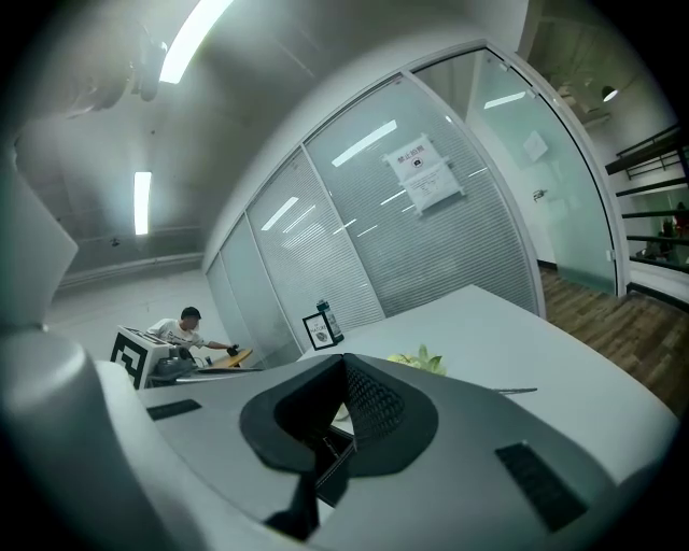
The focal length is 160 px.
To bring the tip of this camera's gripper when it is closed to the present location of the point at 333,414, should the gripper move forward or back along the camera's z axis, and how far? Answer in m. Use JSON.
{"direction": "back", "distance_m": 0.025}

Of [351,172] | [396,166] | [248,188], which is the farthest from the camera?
[248,188]

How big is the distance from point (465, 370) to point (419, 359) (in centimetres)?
11.3

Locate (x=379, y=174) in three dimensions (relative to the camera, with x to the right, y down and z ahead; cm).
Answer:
(25.4, -73.0, 106.0)

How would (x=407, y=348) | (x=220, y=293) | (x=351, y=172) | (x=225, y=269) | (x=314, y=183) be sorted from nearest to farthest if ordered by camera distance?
(x=407, y=348) → (x=351, y=172) → (x=314, y=183) → (x=225, y=269) → (x=220, y=293)

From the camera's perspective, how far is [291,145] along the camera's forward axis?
1.39 metres

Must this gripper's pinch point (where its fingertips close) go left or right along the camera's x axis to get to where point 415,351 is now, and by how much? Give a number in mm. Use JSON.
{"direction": "right", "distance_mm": 235}

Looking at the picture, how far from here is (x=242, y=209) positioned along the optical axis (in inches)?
73.68

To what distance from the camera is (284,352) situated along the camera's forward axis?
194.9cm

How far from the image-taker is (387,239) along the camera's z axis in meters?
1.12

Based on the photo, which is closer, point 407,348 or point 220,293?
point 407,348

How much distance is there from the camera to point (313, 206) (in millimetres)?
1367

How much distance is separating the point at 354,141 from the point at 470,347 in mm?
1489

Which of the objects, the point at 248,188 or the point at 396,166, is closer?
the point at 396,166

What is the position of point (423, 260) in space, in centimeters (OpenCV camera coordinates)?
(53.4, -9.6, 103.3)

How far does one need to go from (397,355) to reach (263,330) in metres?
2.21

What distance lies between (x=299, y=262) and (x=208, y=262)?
2666mm

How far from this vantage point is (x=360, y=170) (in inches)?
44.01

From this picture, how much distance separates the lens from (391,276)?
1.16m

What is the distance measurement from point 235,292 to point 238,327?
697 mm

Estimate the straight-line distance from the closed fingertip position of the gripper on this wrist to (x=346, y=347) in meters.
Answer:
0.73

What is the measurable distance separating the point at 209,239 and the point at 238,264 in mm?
1295

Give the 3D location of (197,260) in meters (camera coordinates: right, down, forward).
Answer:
(-3.412, -0.329, 3.011)

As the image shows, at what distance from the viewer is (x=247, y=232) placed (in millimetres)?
1928

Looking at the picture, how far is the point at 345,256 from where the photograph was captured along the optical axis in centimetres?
130.2

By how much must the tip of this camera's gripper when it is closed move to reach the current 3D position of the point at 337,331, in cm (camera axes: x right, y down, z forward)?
(-3.3, 27.0, 78.6)

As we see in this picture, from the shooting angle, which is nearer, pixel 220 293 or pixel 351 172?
pixel 351 172
